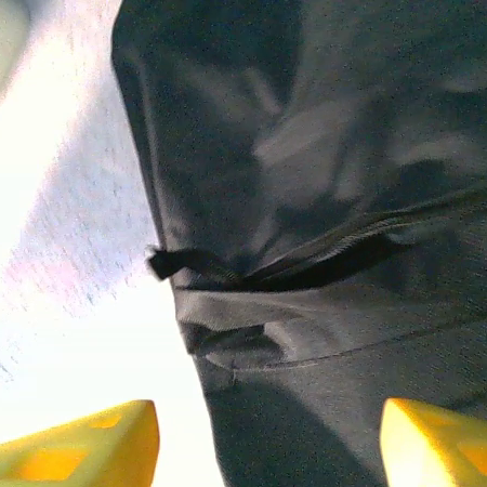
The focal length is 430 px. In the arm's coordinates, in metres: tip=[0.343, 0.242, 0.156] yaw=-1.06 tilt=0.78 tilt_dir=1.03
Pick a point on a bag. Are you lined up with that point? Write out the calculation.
Bag: at (376, 175)
Going straight down, the gripper lands at: (367, 386)
Offset right in the image: about 0.015 m
Offset up in the image: about 0.076 m
Image right, in the arm's axes = (cos(yaw), sin(yaw)) = (cos(-1.06), sin(-1.06)) = (0.489, -0.872)
Image up, in the arm's axes = (-sin(yaw), cos(yaw)) = (0.872, 0.489)
Move = offset right * image right + offset up * image up = 0.015 * (0.489, -0.872) + 0.076 * (0.872, 0.489) = (0.074, 0.024) m
Target = tip + move = (0.343, 0.242) + (0.074, 0.024) = (0.417, 0.266) m
Length of the move = sqrt(0.074^2 + 0.024^2) = 0.078 m
Lined up (within 0.02 m)? 0.078 >= 0.02, so no
